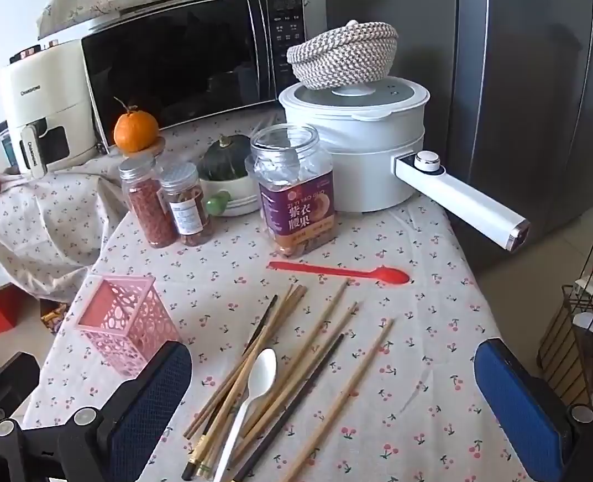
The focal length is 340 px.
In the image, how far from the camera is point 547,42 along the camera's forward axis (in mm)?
432

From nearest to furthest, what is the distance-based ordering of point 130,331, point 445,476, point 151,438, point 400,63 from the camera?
point 151,438
point 445,476
point 130,331
point 400,63

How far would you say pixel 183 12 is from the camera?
0.508m

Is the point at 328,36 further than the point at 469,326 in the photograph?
Yes

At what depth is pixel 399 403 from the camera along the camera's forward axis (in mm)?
292

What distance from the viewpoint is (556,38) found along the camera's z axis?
431 millimetres

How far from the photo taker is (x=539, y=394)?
0.215ft

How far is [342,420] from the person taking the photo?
0.948 ft

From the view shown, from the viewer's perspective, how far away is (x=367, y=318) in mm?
382

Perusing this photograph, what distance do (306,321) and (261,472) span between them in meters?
0.183

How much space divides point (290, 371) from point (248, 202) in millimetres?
289

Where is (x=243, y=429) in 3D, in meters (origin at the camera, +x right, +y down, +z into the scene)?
(-0.055, 0.181, 0.292)

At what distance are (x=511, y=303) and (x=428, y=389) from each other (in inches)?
22.37

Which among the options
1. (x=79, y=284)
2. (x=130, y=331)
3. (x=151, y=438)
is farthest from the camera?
(x=79, y=284)

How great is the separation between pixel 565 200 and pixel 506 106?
0.508m

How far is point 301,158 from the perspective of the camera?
40.2 cm

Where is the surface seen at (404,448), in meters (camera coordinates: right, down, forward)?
(0.093, 0.187, 0.254)

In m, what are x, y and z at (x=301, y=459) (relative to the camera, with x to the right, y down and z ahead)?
(-0.001, 0.193, 0.257)

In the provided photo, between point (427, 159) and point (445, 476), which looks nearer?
point (445, 476)

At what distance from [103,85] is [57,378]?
1.681ft

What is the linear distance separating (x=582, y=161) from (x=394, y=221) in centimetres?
70.8

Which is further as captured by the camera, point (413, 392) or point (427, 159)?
point (427, 159)

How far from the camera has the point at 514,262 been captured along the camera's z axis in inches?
31.55
